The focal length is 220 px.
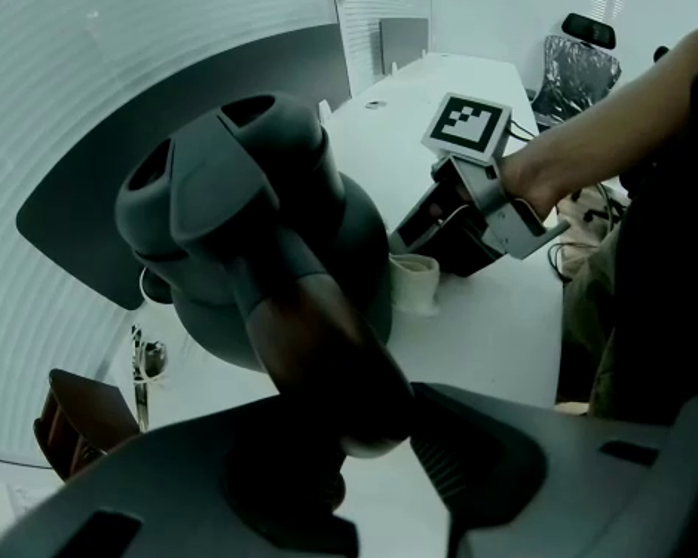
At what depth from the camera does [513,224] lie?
15.5cm

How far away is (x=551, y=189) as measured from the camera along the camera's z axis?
0.136 metres

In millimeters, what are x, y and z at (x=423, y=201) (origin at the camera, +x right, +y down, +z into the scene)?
(66, -70, 186)

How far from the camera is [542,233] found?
0.144 meters

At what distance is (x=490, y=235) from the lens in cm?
17.1

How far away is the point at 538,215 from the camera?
0.497 feet

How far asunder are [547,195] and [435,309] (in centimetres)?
16.2

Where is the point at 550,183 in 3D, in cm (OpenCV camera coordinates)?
(16.7, -8.2, 13.5)

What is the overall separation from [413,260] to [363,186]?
220mm

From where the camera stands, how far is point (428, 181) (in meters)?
0.351

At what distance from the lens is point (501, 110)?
0.454ft

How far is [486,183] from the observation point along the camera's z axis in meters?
0.149

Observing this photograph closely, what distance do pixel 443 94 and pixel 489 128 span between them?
2.219 ft

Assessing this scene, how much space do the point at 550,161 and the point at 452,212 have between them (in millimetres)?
99

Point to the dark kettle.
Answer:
(253,215)

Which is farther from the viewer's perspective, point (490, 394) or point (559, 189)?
point (490, 394)
